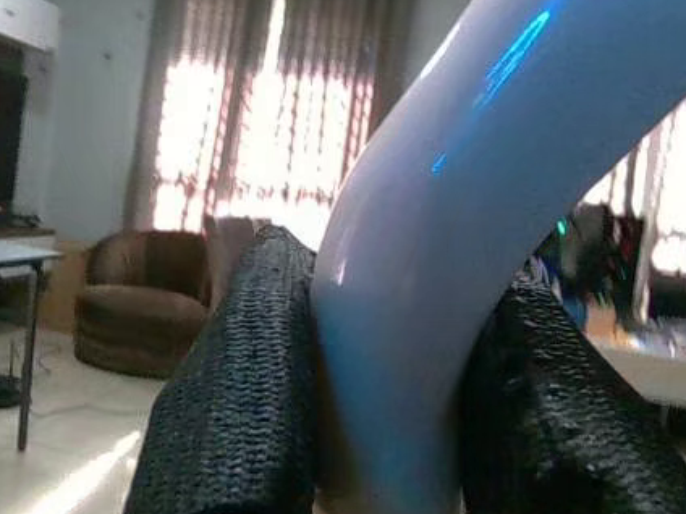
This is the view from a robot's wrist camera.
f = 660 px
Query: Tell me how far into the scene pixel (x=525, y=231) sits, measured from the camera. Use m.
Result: Looks like 0.071 metres.
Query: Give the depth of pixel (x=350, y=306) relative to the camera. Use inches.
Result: Estimated at 2.9 inches.
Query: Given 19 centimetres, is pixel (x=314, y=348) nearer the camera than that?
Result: Yes
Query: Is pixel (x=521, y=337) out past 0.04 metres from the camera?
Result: Yes
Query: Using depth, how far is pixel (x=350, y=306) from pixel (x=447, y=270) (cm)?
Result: approx 1.2 centimetres
